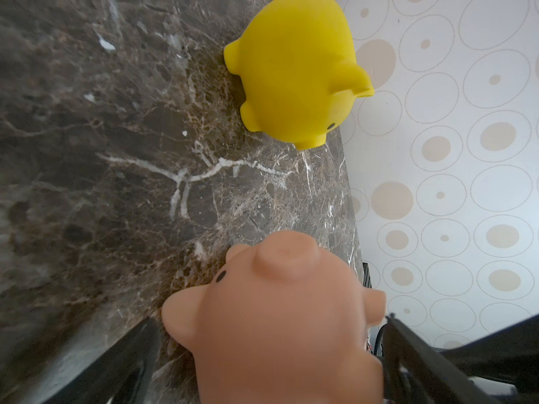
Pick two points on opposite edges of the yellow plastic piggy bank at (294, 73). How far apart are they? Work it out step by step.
True size ≈ 9.4 cm
Edges: (245, 93), (354, 49)
Apparent size = sqrt((354 - 245)^2 + (93 - 49)^2) = 118 px
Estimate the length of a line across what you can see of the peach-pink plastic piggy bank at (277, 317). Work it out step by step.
True size ≈ 12.2 cm
Edges: (162, 317), (383, 317)
Apparent size = 383 - 162 = 221 px
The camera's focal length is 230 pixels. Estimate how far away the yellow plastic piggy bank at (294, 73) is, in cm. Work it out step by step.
Depth = focal length * true size / apparent size = 230 * 9.4 / 118 = 18.3 cm
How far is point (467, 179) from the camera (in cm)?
54.6
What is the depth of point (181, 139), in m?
0.154
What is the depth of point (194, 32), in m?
0.175
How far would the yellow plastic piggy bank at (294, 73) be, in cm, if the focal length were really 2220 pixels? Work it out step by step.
Depth = focal length * true size / apparent size = 2220 * 9.4 / 118 = 176.8 cm
